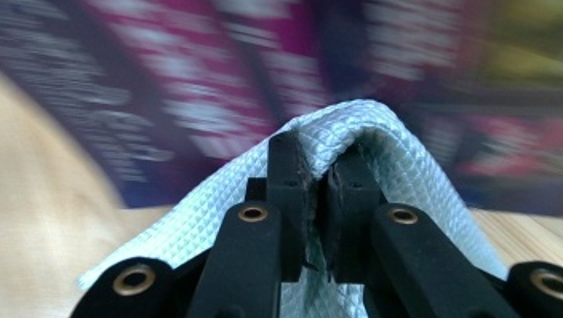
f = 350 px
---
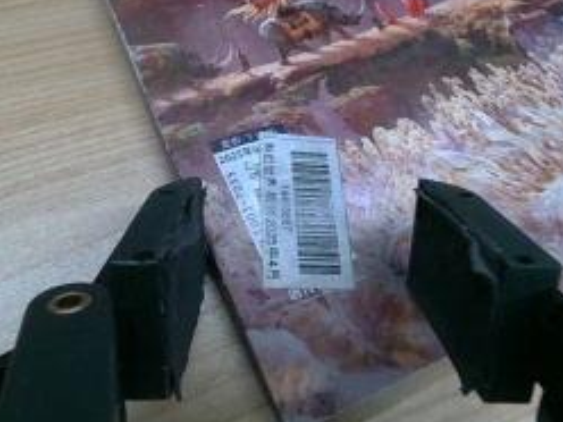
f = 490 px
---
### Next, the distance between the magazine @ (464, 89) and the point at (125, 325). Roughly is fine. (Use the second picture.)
0.11 m

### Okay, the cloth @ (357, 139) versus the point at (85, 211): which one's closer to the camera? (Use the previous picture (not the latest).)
The cloth @ (357, 139)

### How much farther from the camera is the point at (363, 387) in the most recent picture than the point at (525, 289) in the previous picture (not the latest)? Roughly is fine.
0.05 m

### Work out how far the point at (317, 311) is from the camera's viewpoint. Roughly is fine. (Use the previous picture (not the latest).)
0.10 m

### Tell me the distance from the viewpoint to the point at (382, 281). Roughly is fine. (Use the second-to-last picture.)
0.07 m

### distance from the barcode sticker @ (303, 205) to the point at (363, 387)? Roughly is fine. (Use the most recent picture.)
0.04 m

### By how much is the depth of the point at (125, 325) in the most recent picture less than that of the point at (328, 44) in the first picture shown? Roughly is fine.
0.04 m

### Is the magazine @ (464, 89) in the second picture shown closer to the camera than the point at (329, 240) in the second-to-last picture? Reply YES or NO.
NO

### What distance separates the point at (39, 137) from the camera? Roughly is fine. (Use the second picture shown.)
0.11 m

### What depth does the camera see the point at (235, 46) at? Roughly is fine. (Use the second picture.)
0.13 m

